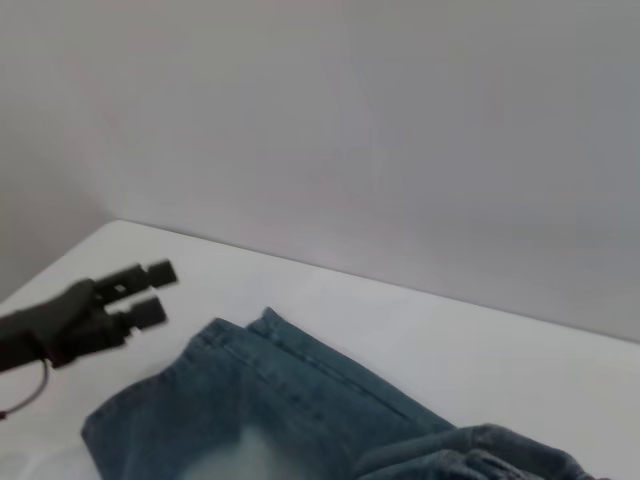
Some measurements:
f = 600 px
* **the shorts at (269, 401) camera distance:** 19.8 inches
* **pixel (70, 238) distance from viewpoint:** 44.1 inches
* **pixel (573, 240) z distance from camera:** 15.4 inches
* **pixel (186, 174) to the shorts at (269, 401) straight line:** 11.2 inches
* **pixel (22, 388)/pixel (262, 64) farther from lens:** pixel (22, 388)
* **point-to-point distance pixel (120, 385)–pixel (373, 292):** 10.5 inches
